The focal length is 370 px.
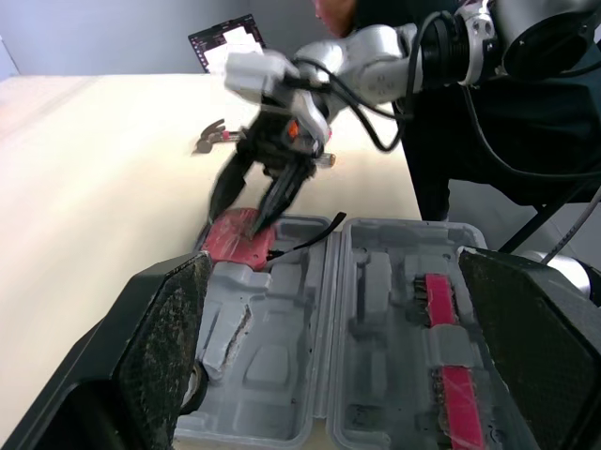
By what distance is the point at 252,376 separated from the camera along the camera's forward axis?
0.232m

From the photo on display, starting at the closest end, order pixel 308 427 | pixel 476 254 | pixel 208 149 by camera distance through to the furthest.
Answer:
pixel 476 254 → pixel 308 427 → pixel 208 149

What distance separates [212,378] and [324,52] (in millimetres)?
258

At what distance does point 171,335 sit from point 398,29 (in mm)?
326

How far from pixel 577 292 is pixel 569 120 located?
2.919 ft

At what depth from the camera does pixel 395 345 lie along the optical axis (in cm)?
24.2

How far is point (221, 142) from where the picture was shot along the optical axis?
504mm

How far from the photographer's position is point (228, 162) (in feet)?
1.064

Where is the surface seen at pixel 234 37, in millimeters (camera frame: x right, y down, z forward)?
(-170, -479, 931)

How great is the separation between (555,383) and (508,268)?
2.3 cm

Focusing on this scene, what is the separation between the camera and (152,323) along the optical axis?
6.5 cm

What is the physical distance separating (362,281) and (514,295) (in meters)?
0.208

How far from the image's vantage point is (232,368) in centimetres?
23.7

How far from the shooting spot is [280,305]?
10.67 inches

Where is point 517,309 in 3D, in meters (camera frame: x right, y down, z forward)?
(0.045, 0.017, 0.075)

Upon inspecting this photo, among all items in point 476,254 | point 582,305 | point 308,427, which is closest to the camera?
point 582,305

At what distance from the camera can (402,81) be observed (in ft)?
0.993

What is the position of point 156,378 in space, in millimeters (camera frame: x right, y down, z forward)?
(-26, 27, 66)

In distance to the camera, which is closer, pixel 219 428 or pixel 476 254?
pixel 476 254

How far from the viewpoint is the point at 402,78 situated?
30.1 cm

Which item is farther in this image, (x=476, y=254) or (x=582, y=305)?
(x=476, y=254)

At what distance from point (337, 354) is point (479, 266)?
161mm

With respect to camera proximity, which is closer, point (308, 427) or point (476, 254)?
point (476, 254)
